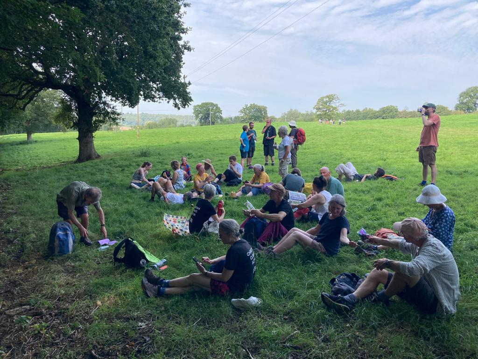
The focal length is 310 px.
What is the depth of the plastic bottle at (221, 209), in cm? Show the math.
Edge pixels: (220, 199), (220, 216)
True size ≈ 36.4 cm
Apparent size = 216 − 199 = 17 px
Distance = focal length × true size ÷ apparent size = 310 × 36.4 ÷ 17 = 663.8 cm
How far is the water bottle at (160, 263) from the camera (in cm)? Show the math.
Edge pixels: (150, 267), (166, 259)
True size ≈ 29.9 cm
Apparent size = √((166 − 150)² + (267 − 259)²) = 18 px
Distance = focal length × true size ÷ apparent size = 310 × 29.9 ÷ 18 = 514.9 cm
